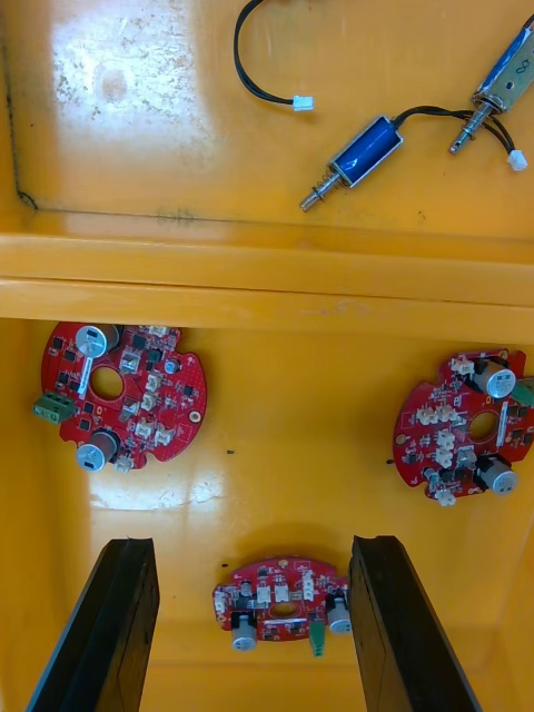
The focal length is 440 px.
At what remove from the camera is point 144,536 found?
27.4 centimetres

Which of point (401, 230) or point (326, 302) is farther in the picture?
point (401, 230)

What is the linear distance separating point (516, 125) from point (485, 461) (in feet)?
0.57

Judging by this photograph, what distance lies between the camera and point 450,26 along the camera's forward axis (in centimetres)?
18.7

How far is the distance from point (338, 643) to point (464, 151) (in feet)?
1.05

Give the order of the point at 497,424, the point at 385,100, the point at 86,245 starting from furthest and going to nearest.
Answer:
the point at 497,424 > the point at 385,100 > the point at 86,245

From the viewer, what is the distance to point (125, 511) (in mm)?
266

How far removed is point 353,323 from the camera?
162 millimetres

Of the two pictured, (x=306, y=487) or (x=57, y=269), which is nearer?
(x=57, y=269)

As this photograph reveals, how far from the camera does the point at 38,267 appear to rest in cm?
15.4

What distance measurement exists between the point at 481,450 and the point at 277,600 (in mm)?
154

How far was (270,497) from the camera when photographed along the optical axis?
0.27 metres

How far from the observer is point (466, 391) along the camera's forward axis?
0.23 metres

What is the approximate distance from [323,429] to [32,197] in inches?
7.59

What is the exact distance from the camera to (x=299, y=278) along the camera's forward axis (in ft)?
0.51

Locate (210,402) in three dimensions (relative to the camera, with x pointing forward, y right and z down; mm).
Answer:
(242, -25, 31)

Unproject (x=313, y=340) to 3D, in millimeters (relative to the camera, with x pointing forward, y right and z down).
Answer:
(232, 30, -2)

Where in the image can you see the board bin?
(300, 467)
